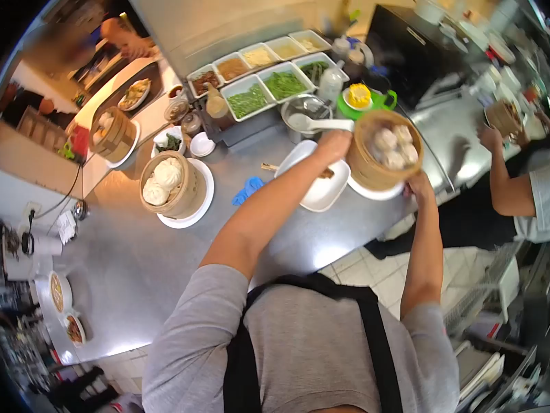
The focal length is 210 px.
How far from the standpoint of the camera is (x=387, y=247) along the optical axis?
1176 millimetres

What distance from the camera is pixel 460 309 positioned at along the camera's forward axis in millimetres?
1020

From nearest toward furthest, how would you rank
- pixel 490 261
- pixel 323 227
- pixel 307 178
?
1. pixel 307 178
2. pixel 323 227
3. pixel 490 261

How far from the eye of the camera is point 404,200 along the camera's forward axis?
0.479 m

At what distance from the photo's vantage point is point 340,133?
1.279ft

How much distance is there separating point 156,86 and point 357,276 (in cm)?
154.8

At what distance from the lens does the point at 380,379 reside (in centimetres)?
14.1

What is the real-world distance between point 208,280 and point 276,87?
1.724ft

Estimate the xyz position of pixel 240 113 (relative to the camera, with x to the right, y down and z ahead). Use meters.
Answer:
(-0.100, -0.260, 0.547)

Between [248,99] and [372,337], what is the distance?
2.004 ft

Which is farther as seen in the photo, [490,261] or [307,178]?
[490,261]

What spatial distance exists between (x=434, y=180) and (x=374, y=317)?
1.609 feet

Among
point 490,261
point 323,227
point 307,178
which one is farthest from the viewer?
point 490,261

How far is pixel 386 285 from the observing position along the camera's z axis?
3.699 ft

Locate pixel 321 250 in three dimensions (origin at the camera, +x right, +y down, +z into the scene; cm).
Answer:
(11.5, 10.7, 50.1)

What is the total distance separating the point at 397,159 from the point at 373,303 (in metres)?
0.281

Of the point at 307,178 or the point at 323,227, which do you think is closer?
the point at 307,178

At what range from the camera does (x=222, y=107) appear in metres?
0.434

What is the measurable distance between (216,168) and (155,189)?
0.181 meters

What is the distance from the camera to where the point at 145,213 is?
0.539 m

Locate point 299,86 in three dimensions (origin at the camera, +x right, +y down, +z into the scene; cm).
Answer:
(6.3, -33.6, 52.1)

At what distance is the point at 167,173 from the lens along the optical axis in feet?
1.344

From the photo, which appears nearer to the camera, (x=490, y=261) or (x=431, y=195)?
(x=431, y=195)
